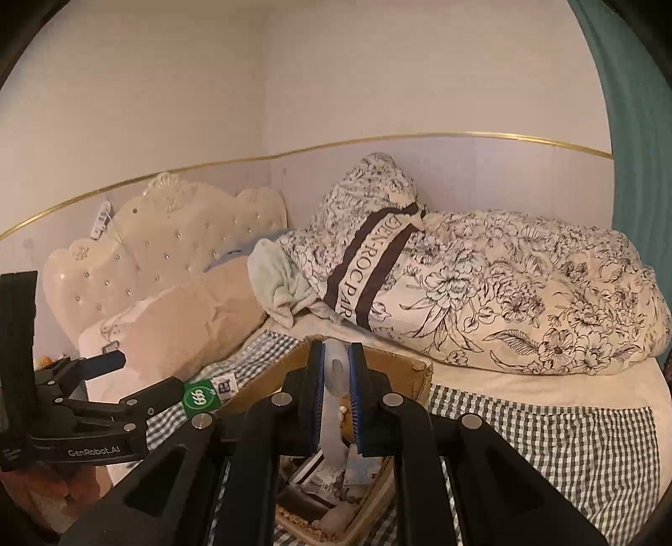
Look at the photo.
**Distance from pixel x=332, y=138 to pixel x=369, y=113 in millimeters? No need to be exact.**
280 millimetres.

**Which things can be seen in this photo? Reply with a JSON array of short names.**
["bed", "tufted headboard", "floral bedding", "pillow", "checkered cloth", "cardboard box", "curtain", "black gripper", "green and white tag"]

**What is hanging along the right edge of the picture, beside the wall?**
It is a teal curtain.

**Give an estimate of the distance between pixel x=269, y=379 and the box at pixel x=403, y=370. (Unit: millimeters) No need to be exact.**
210 millimetres.

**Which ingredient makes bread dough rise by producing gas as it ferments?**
Yeast makes bread dough rise.

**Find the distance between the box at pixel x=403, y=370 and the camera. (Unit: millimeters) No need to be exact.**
370 millimetres.

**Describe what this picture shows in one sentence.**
A black gripper reaches toward an open box of assorted items on a bed with a checkered cloth, bunched-up floral bedding and a cream tufted headboard.

